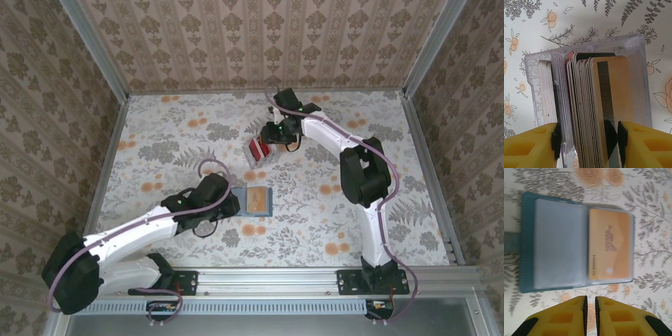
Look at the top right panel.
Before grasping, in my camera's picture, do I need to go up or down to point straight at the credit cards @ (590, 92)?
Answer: up
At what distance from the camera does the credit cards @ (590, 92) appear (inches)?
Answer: about 3.6 in
